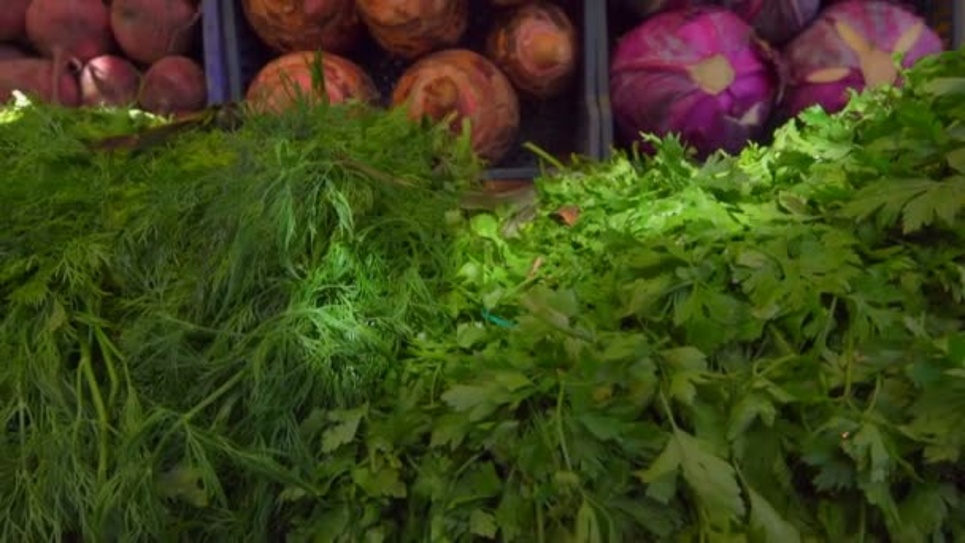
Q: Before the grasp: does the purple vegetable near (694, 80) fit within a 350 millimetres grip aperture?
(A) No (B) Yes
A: B
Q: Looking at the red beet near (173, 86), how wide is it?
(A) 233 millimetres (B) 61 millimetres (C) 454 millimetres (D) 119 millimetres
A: B
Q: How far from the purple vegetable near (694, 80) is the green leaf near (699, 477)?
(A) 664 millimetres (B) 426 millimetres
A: A
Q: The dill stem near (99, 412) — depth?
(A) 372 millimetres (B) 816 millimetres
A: B
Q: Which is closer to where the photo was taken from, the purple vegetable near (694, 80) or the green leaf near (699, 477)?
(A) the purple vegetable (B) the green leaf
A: B
